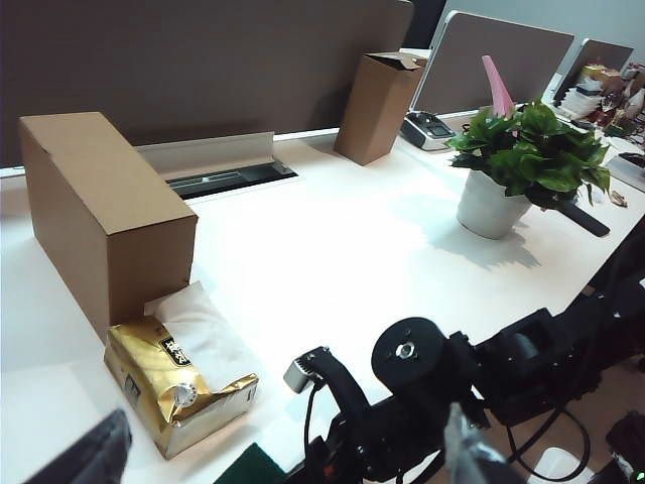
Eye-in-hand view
Q1. Suppose the planner mirrors the frame horizontally. Which side, right or left, holds the box near x=106, y=216?
A1. right

Q2. Scanning the image from right to left, would you reach the tissue pack near x=182, y=387 after or before the gripper?
A2. after

Q3. Is the claim 'the box near x=106, y=216 is not on the right side of the photo' correct?
A3. yes

Q4. To centre the tissue pack near x=182, y=387 in the next shot, should the wrist yaw right or left?
A4. left

